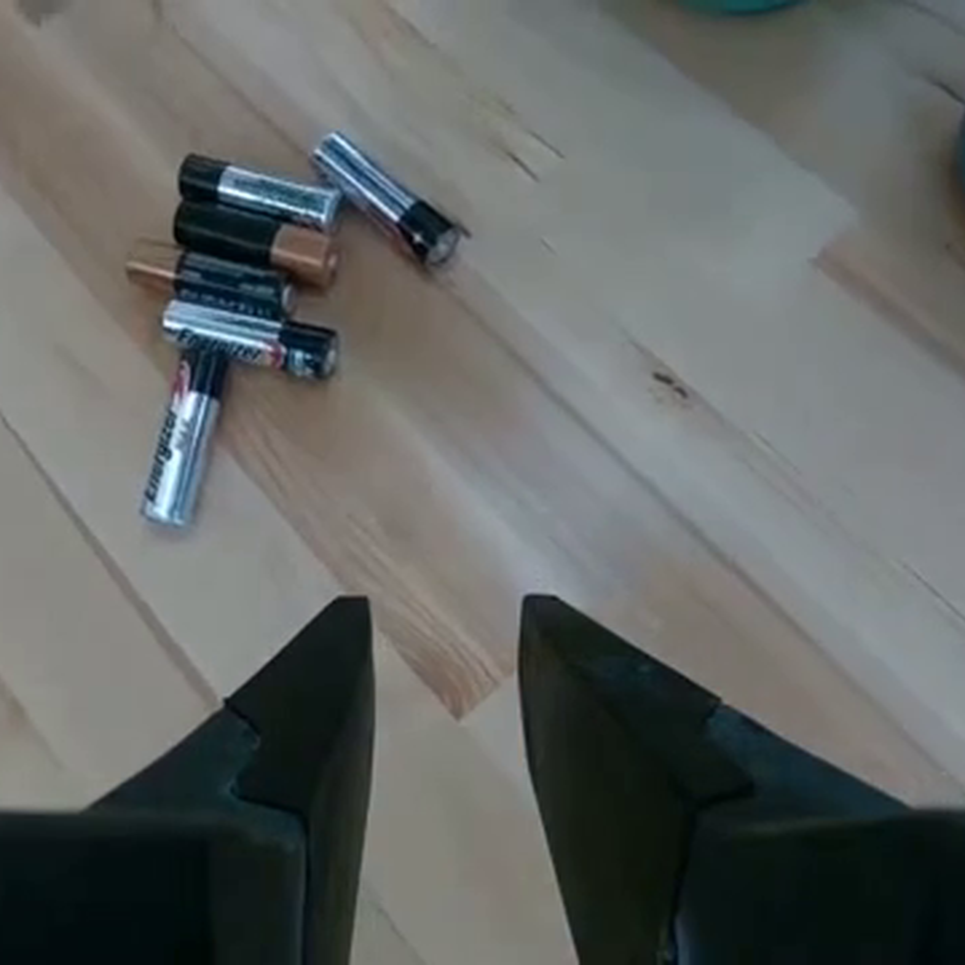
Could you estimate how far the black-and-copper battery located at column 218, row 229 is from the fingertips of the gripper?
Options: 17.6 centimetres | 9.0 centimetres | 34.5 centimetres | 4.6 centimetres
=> 17.6 centimetres
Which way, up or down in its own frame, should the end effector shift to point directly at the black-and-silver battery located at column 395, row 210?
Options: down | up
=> up
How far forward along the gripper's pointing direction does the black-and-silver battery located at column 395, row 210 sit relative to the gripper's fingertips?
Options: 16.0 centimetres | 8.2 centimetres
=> 16.0 centimetres
